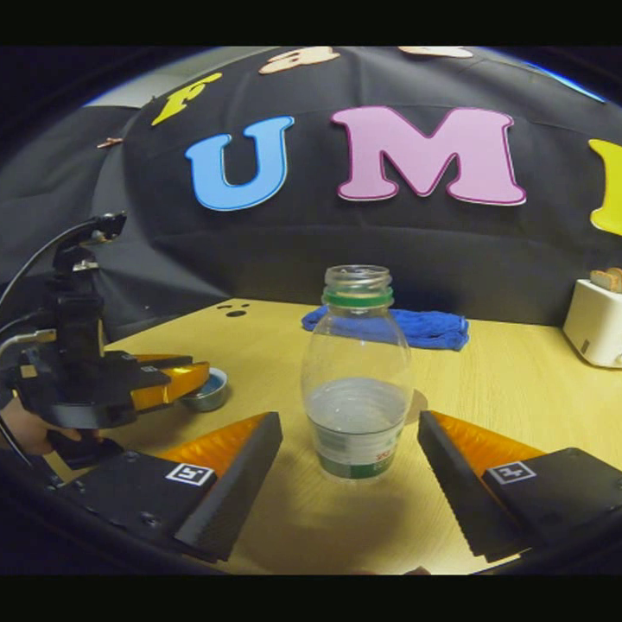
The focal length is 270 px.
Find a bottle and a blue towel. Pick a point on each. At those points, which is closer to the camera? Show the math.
Bottle: at (358, 374), depth ~ 13.4 cm
Blue towel: at (434, 329), depth ~ 45.6 cm
Compare the depths: 13.4 < 45.6
Closer to the camera: bottle
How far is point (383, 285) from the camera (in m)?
0.13
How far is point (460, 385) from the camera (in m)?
0.32
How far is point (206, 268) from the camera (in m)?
0.65
